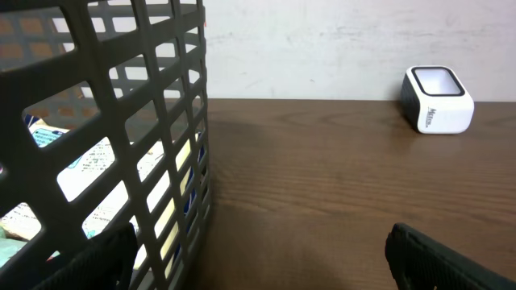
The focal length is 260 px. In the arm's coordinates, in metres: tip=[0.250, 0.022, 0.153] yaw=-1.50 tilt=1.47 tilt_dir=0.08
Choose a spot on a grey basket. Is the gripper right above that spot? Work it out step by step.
Grey basket: at (35, 93)
Going straight down, the gripper lands: below the picture
Offset right in the picture ≈ -0.059 m
Offset up in the picture ≈ 0.004 m
Picture right, in the arm's axes = (cos(yaw), sin(yaw)) = (cos(-1.50), sin(-1.50)) = (0.071, -0.997)
Picture up, in the arm's axes = (-sin(yaw), cos(yaw)) = (0.997, 0.071)
Move = offset right × picture right + offset up × picture up = -0.059 × (0.071, -0.997) + 0.004 × (0.997, 0.071) = (0.000, 0.059) m
Target = tip + move = (0.250, 0.022) + (0.000, 0.059) = (0.250, 0.081) m
Distance to move = √(0.000² + 0.059²) = 0.059 m
Lined up (within 0.02 m)? 0.059 ≥ 0.02, so no
